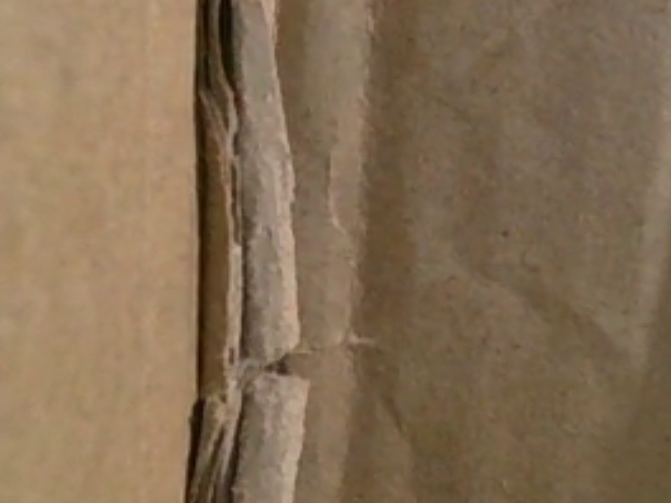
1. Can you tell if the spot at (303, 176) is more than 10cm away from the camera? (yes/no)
no
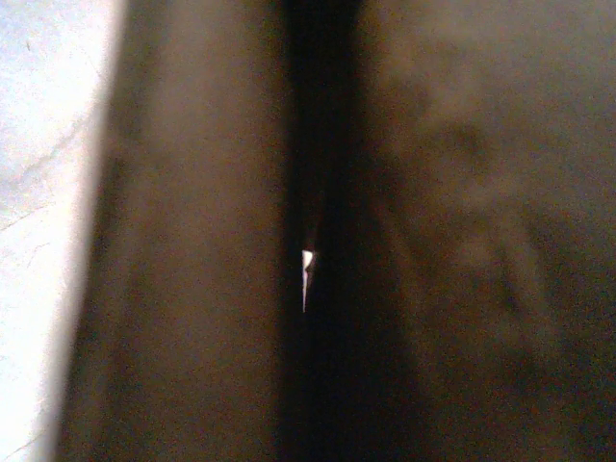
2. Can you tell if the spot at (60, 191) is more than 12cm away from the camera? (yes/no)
yes
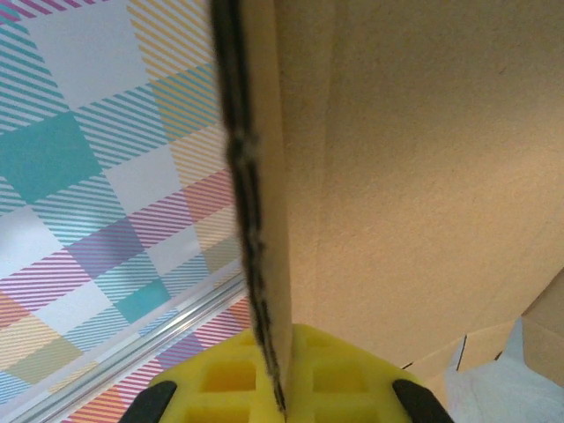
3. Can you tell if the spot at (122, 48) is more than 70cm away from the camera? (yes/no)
no
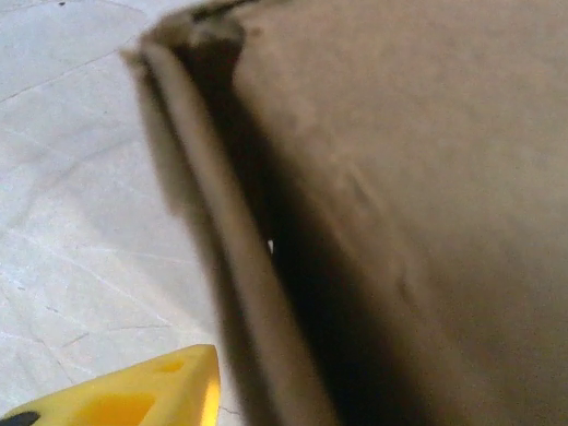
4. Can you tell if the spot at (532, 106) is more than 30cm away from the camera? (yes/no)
no
